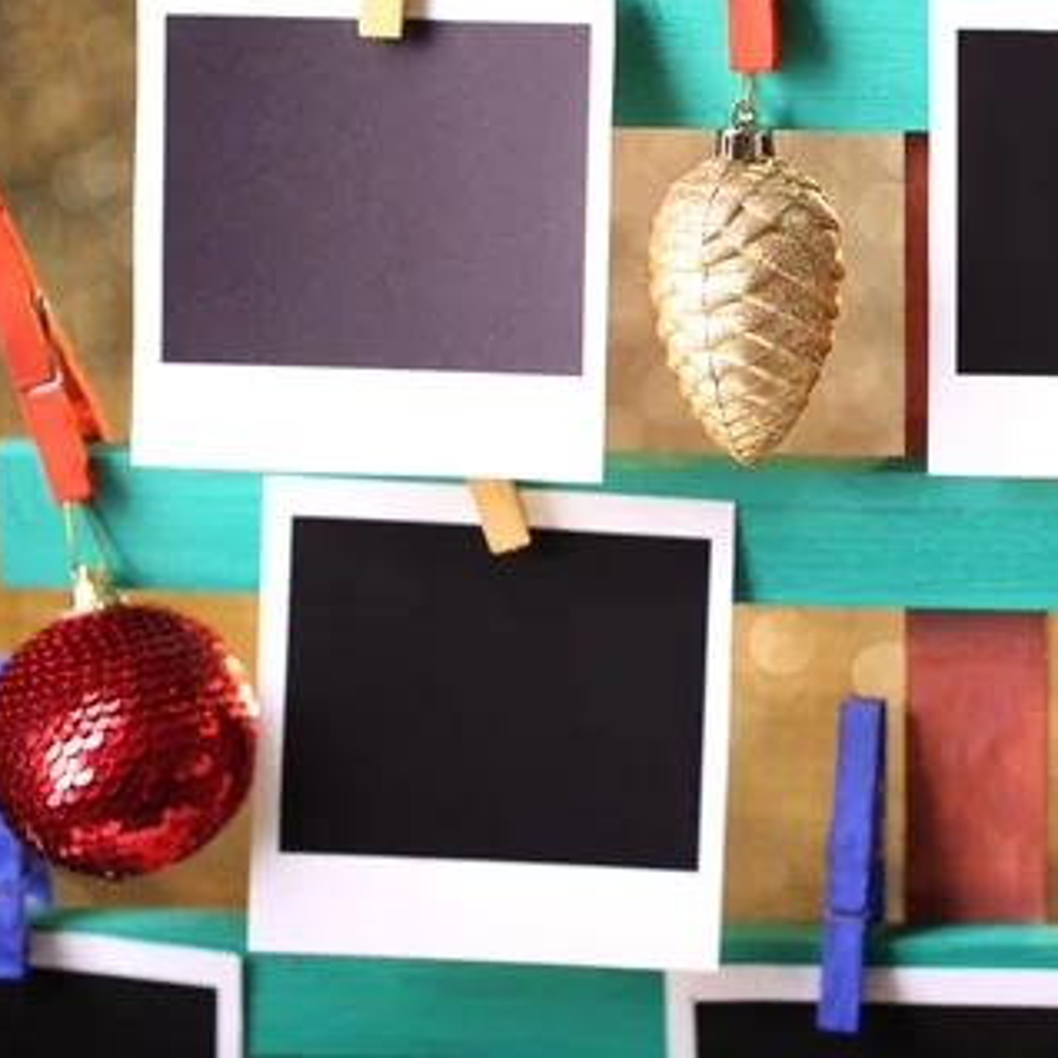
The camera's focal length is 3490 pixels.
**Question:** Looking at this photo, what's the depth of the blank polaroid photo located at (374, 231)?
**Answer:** It's roughly 740 millimeters from the lens.

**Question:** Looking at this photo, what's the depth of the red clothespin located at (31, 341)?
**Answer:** It's roughly 756 millimeters from the lens.

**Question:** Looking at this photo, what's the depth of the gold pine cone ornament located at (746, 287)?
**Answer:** It's roughly 692 millimeters from the lens.

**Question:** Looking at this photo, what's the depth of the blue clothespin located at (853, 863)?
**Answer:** It's roughly 763 millimeters from the lens.

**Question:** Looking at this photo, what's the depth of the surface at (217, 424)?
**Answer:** It's roughly 743 millimeters from the lens.

